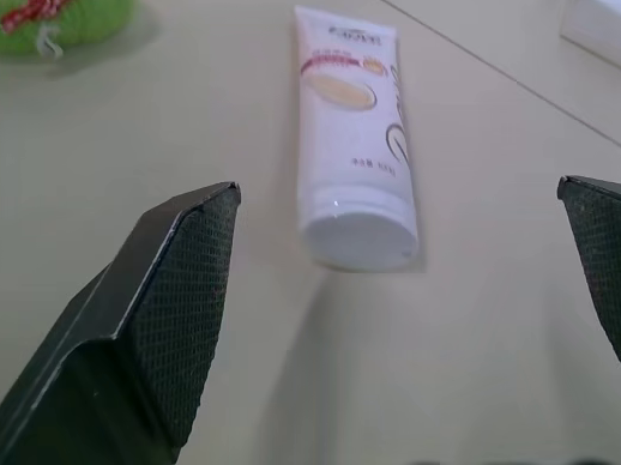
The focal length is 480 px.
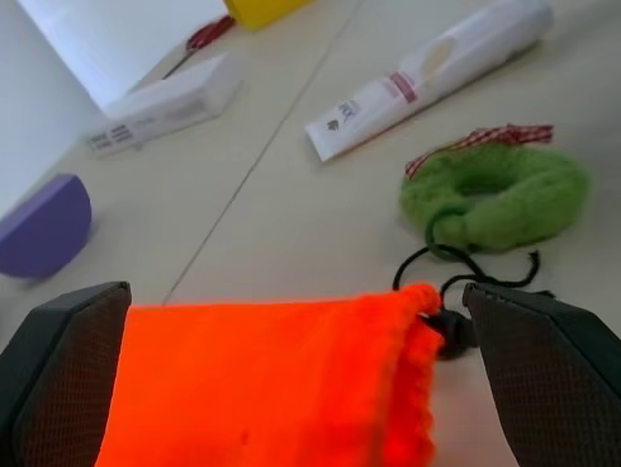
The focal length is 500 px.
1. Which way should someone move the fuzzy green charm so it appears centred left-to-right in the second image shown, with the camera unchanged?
left
